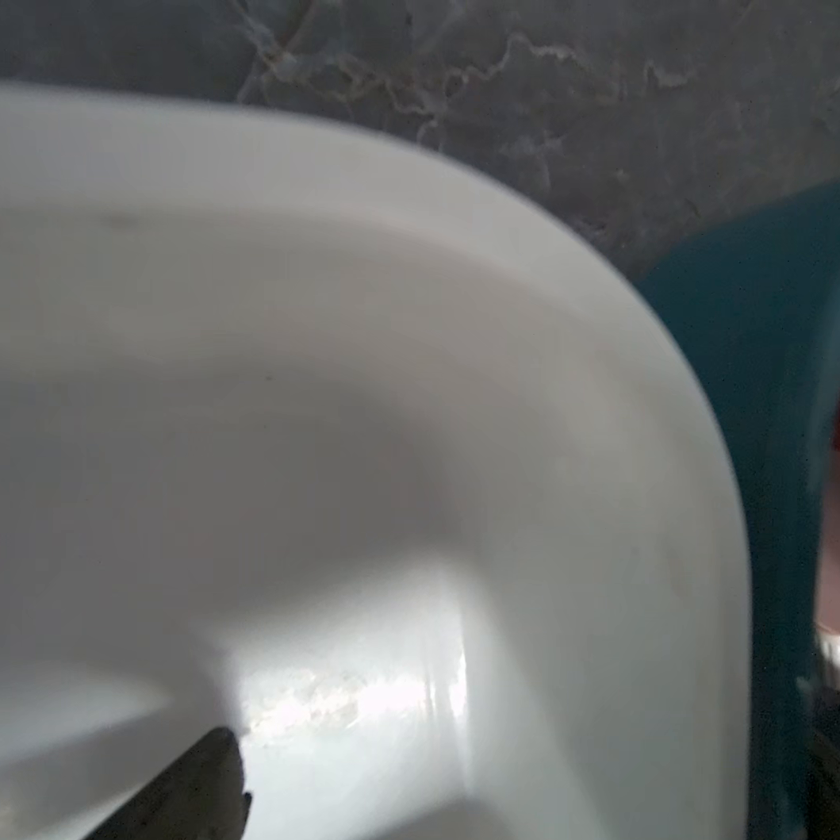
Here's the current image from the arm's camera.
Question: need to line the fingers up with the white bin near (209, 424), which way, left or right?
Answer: For the white bin, it's left.

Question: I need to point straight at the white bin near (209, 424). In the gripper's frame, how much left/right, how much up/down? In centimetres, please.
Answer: Move 5.0 cm to the left and 5.2 cm up.

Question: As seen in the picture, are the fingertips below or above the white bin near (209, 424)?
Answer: In the picture, the fingertips are below the white bin near (209, 424).

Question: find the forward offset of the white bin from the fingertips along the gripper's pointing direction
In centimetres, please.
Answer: It's 2.1 cm.

